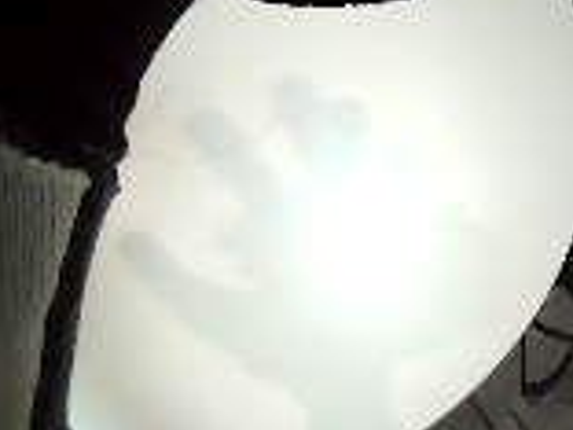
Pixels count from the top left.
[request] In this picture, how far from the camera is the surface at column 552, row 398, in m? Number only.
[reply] 1.343
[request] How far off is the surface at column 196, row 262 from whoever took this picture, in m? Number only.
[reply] 0.178
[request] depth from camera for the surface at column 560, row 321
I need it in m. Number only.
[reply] 1.246
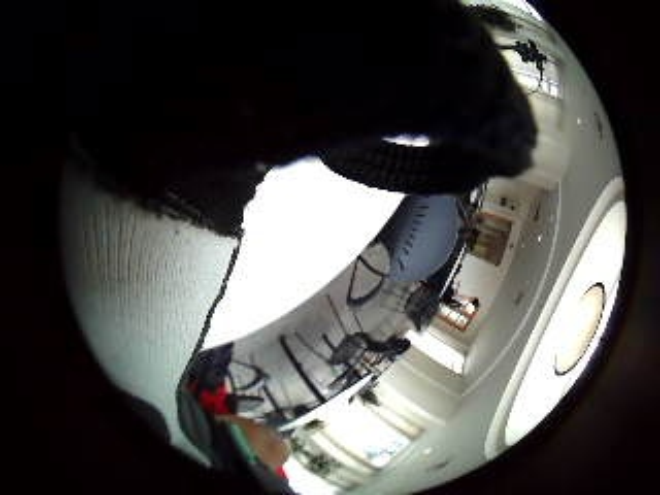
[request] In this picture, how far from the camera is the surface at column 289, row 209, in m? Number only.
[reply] 0.150
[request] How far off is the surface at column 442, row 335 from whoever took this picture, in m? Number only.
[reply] 4.258
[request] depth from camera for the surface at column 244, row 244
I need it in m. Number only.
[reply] 0.132
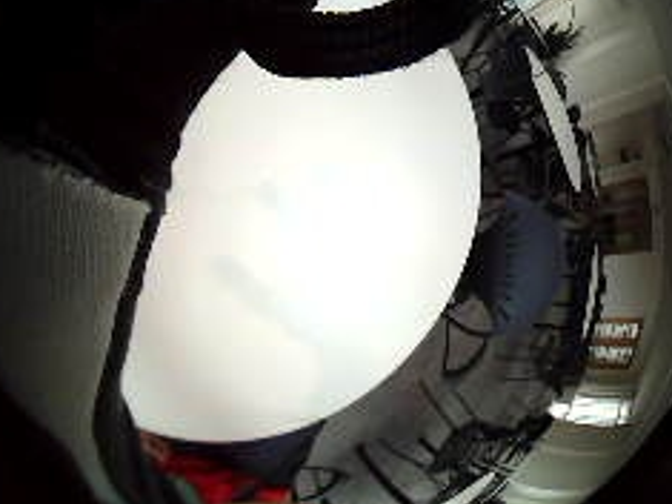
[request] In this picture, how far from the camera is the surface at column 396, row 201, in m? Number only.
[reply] 0.301
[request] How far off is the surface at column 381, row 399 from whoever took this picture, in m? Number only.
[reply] 1.478
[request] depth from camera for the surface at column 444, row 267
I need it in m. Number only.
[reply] 0.353
